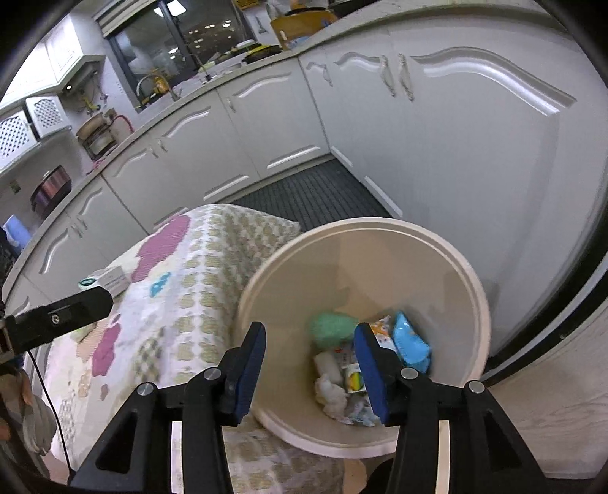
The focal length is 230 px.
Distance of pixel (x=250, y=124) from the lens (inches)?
43.6 in
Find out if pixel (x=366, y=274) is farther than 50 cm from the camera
no
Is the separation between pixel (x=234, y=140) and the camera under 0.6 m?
no
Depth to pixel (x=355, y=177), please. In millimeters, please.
1143 mm
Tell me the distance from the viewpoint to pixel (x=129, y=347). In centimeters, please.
19.0 cm
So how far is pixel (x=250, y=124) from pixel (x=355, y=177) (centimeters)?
66.4 cm
